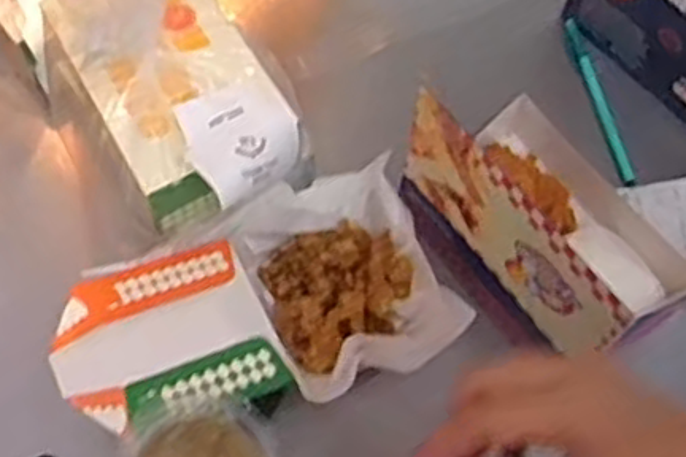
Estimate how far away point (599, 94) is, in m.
0.71
